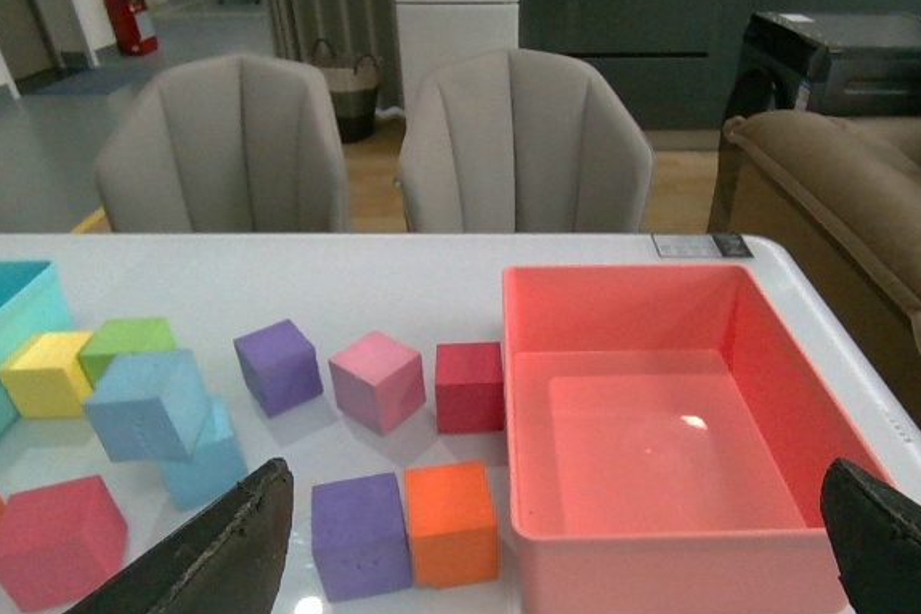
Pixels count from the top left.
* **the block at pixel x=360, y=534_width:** 6.0 centimetres
